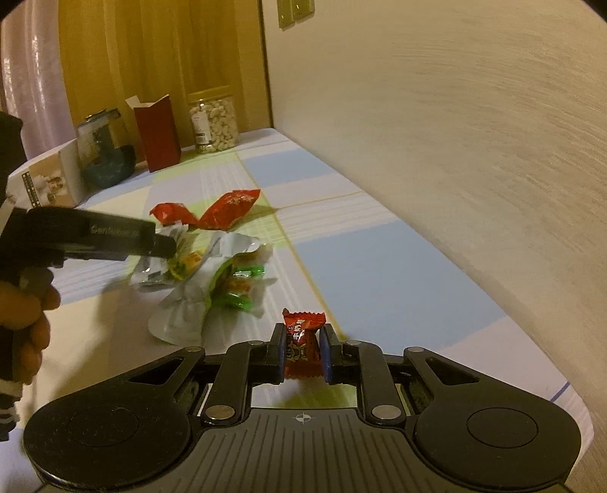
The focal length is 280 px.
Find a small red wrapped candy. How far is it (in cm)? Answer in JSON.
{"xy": [304, 339], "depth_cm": 13.2}
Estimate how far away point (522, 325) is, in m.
0.162
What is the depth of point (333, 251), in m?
0.252
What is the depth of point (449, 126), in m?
0.185
